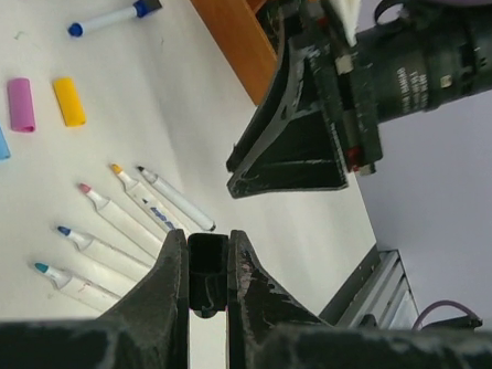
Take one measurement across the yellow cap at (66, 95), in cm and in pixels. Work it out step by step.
True span ≈ 3.1 cm
Edge pixels: (61, 79), (77, 125)
Apparent span = sqrt((77 - 61)^2 + (125 - 79)^2) = 49 px
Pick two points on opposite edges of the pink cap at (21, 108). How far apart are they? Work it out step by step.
True span ≈ 3.2 cm
Edge pixels: (19, 78), (23, 132)
Apparent span = sqrt((23 - 19)^2 + (132 - 78)^2) = 54 px
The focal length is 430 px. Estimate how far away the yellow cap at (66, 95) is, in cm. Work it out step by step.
Distance from the camera = focal length * true span / apparent span = 430 * 3.1 / 49 = 27.2 cm
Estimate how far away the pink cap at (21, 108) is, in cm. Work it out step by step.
Distance from the camera = focal length * true span / apparent span = 430 * 3.2 / 54 = 25.5 cm
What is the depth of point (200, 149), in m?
0.38
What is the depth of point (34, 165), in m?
0.25
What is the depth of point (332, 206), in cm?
58.1
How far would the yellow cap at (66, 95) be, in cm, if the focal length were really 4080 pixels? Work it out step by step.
Distance from the camera = focal length * true span / apparent span = 4080 * 3.1 / 49 = 258.1 cm
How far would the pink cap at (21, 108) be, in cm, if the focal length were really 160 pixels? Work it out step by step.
Distance from the camera = focal length * true span / apparent span = 160 * 3.2 / 54 = 9.5 cm
